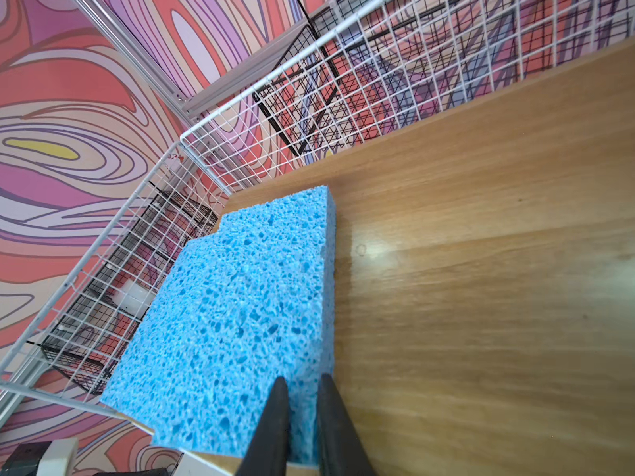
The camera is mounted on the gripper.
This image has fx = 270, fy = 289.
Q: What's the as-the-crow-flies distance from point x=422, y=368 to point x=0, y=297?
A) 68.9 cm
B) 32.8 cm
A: A
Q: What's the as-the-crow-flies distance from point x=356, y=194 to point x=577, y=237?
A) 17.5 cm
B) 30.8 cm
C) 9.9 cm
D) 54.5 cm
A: C
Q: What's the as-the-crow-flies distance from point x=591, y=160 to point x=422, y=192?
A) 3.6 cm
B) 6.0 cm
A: B
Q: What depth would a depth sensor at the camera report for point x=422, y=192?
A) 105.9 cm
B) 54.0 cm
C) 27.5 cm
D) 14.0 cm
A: D
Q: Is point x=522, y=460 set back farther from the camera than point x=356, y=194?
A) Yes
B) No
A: B
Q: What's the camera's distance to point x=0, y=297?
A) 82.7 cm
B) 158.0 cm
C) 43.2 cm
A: C
